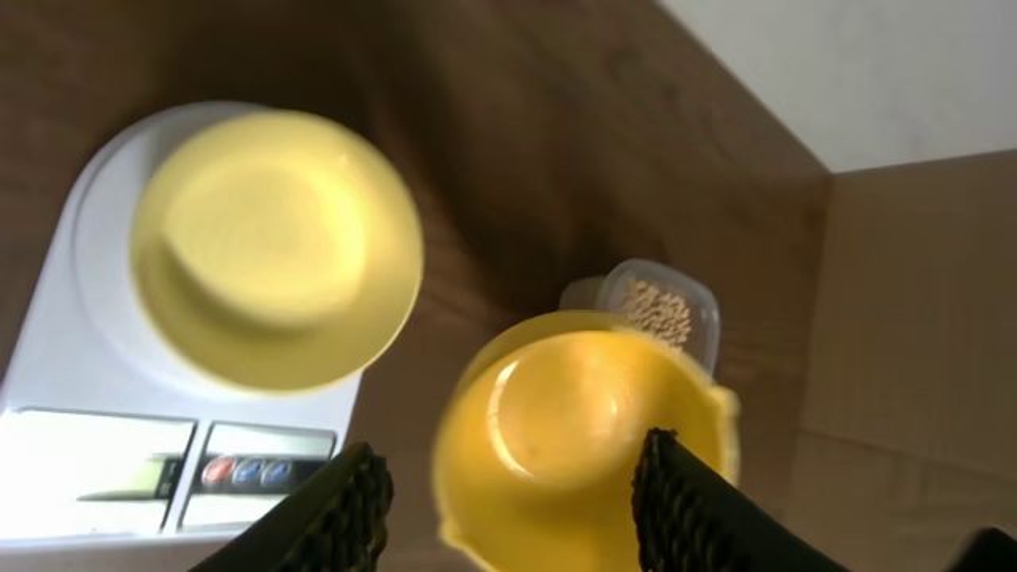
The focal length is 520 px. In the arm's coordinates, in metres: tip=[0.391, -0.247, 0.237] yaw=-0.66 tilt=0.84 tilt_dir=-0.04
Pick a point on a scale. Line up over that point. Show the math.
Scale: at (153, 455)
Going straight down, the gripper lands at: (242, 357)
Gap right in the image ~ -0.026 m
Gap up in the image ~ -0.050 m
Image right, in the arm's axes = (cos(yaw), sin(yaw)) = (cos(-0.66), sin(-0.66)) = (0.790, -0.613)
Image up, in the arm's axes = (-sin(yaw), cos(yaw)) = (0.613, 0.790)
Move = gap right * image right + gap up * image up = -0.026 * (0.790, -0.613) + (-0.050) * (0.613, 0.790) = (-0.051, -0.024) m
Goal = tip + move = (0.391, -0.247) + (-0.051, -0.024) = (0.340, -0.271) m
Length of the move = sqrt((-0.051)**2 + (-0.024)**2) = 0.056 m
Lined up before moving (within 0.02 m)? 0.056 >= 0.02, so no
